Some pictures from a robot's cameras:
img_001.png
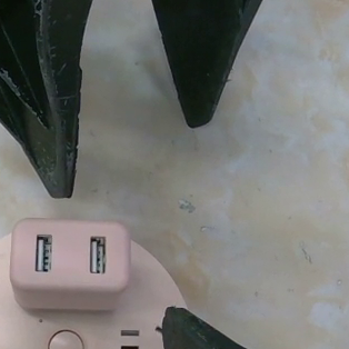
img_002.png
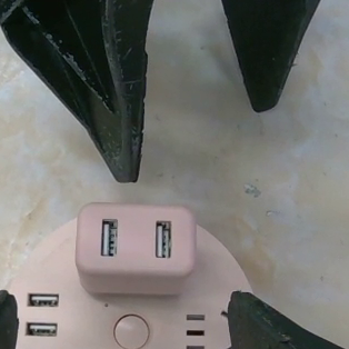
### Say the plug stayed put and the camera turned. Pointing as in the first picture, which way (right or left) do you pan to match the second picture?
Left

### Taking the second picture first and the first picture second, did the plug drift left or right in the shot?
Left

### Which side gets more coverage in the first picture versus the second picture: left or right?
Right

